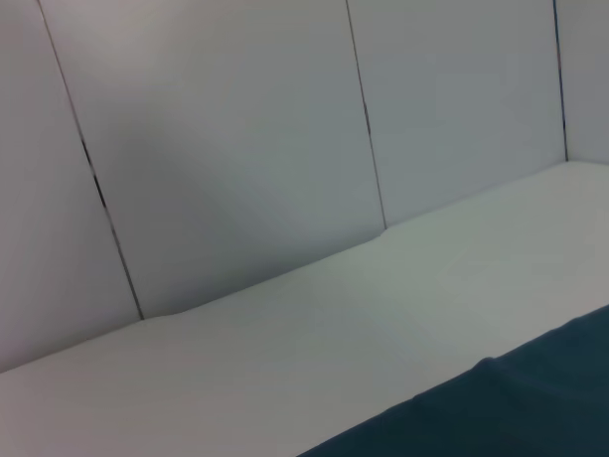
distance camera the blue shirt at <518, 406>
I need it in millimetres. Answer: 504 millimetres
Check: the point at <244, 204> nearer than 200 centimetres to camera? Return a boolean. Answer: True
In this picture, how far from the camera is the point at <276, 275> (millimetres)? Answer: 889 millimetres
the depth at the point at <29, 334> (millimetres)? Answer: 774 millimetres
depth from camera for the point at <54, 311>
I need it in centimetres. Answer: 78.0 centimetres
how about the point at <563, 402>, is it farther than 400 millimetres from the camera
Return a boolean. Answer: True
